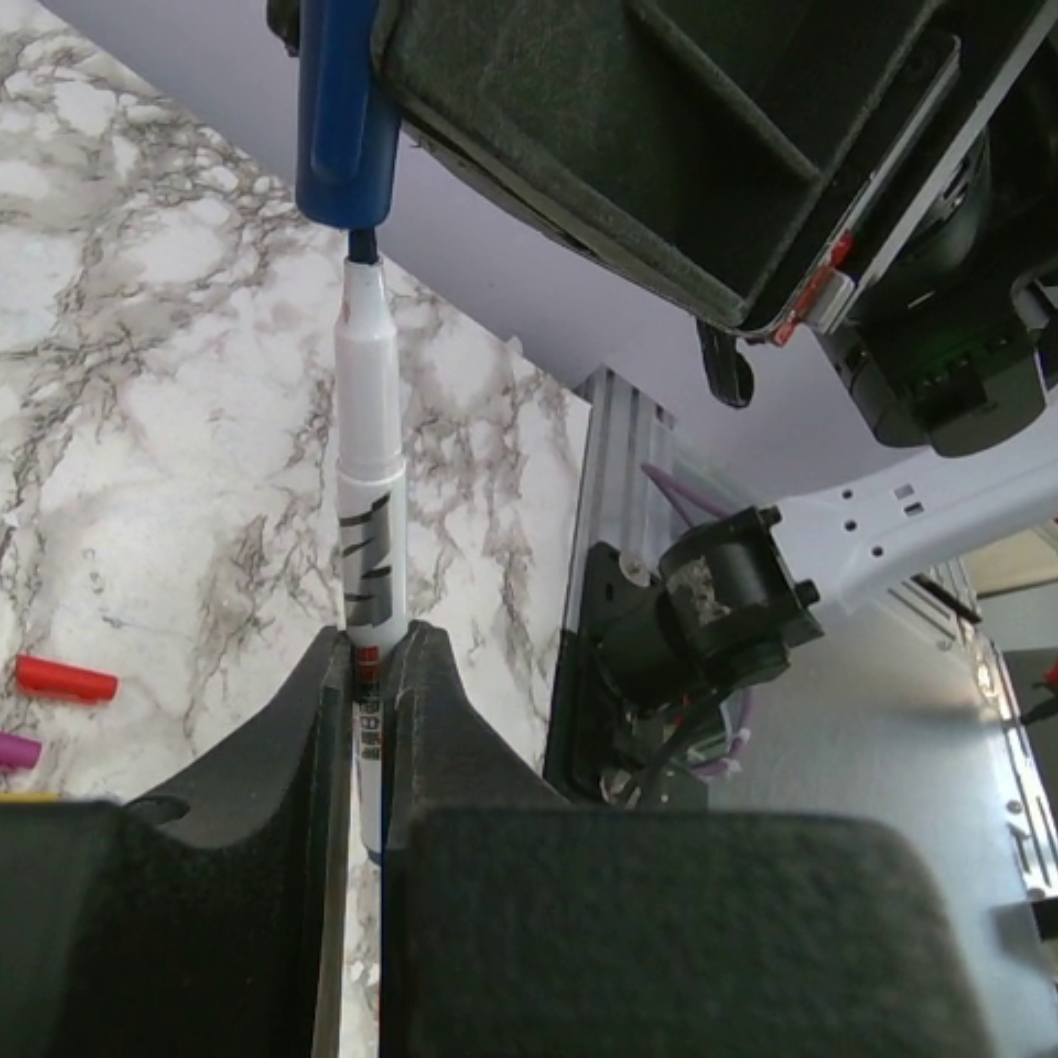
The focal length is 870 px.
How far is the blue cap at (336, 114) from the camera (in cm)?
8.7
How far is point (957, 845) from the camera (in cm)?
70.4
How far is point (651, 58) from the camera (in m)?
0.107
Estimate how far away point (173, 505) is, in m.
0.444
